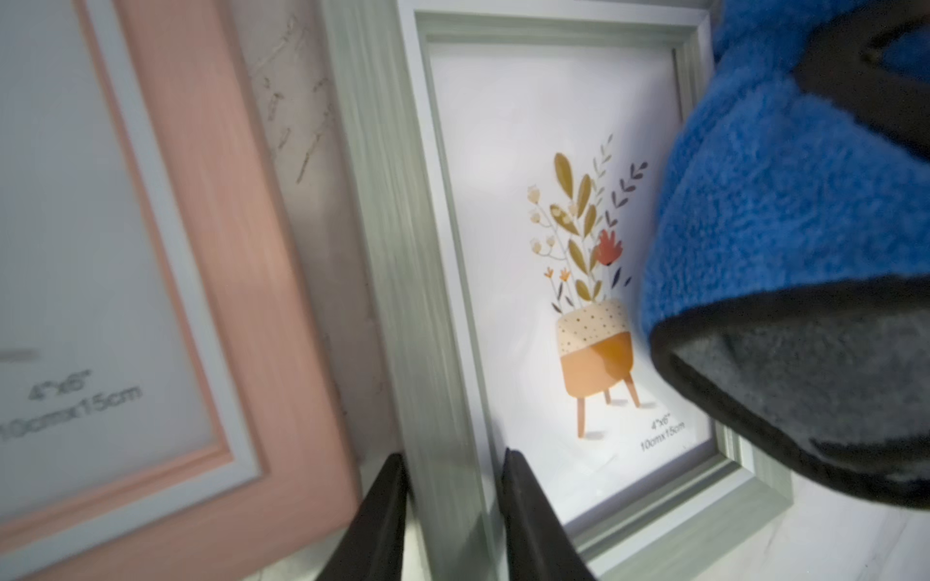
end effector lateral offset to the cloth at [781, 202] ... right by 3 inches
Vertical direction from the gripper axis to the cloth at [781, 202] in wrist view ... up
